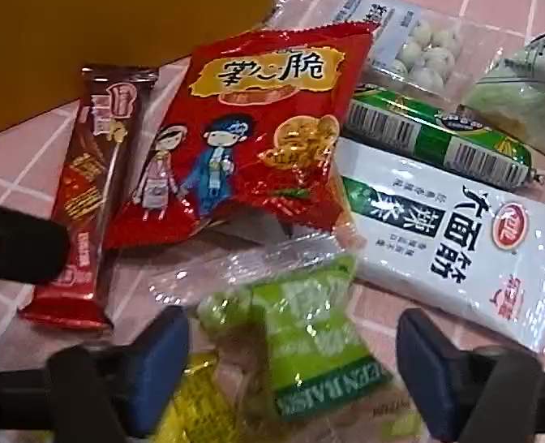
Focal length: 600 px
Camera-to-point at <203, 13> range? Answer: Close to 28 cm.
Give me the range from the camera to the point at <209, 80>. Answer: It's about 25 cm away.
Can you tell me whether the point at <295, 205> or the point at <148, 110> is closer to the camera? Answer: The point at <295, 205> is the nearer one.
